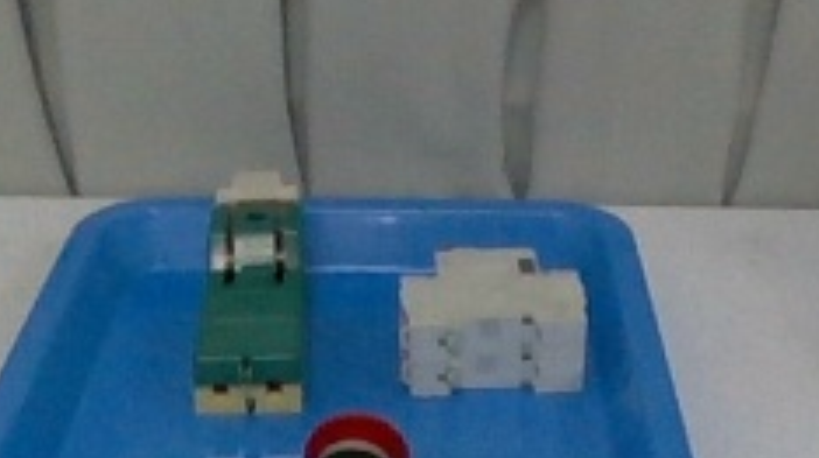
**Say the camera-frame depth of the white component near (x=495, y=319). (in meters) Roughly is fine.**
0.58 meters

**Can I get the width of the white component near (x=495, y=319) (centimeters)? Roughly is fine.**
8 centimeters

